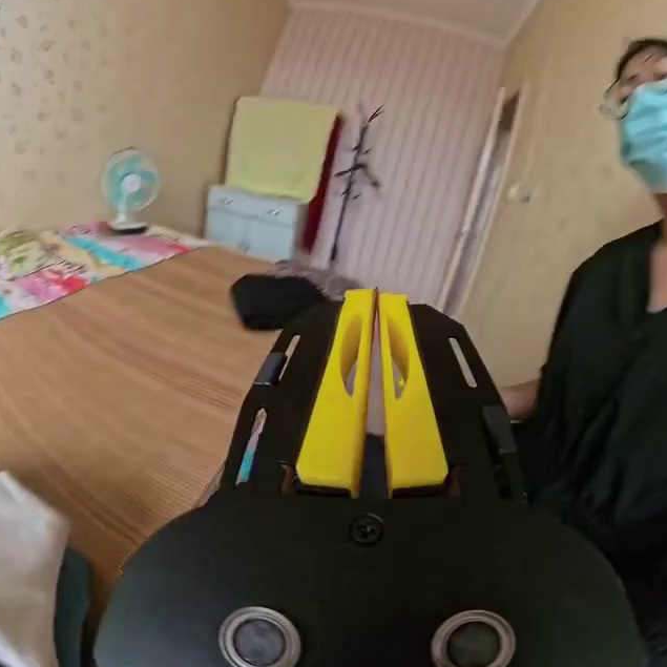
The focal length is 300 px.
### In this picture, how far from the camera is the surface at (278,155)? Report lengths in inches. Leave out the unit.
112.0

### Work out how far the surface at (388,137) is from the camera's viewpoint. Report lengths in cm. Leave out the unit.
287.5

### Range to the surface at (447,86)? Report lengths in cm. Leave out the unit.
247.8

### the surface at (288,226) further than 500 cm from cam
nope

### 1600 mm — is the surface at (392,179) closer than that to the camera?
nope

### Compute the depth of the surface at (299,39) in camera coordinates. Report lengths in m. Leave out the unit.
2.498

